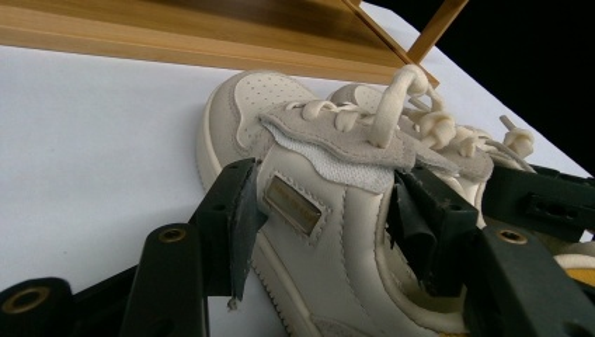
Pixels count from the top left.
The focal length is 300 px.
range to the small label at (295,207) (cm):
9
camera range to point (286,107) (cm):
10
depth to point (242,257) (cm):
8
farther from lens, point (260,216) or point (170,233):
point (260,216)
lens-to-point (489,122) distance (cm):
36
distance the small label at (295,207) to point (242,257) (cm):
2
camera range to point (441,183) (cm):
8
